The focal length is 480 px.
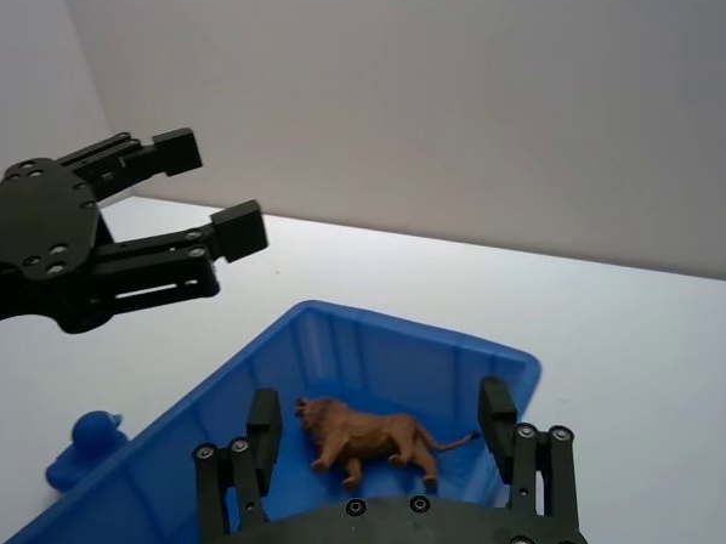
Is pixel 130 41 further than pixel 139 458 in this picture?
Yes

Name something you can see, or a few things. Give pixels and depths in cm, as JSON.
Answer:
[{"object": "small blue ball", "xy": [83, 449], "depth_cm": 31.1}]

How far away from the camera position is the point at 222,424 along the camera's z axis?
29.7 centimetres

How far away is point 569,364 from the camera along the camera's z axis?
0.374 m

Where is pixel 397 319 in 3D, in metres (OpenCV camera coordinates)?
(0.024, 0.033, 0.329)

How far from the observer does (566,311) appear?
0.437m

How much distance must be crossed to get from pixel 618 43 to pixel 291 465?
0.434m

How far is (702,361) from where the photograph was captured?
0.361 m

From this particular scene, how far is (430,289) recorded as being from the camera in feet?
1.617

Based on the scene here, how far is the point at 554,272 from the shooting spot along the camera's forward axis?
49.7 cm

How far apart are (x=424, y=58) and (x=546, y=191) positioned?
0.626 ft

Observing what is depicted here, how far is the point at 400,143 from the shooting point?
565 millimetres

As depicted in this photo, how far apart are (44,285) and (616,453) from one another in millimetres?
321

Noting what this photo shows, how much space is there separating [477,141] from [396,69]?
0.392ft

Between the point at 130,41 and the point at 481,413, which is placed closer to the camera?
the point at 481,413

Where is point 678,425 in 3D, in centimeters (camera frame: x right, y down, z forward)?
(20.9, 10.2, 31.2)

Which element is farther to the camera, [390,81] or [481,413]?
[390,81]

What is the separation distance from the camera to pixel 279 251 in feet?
1.985
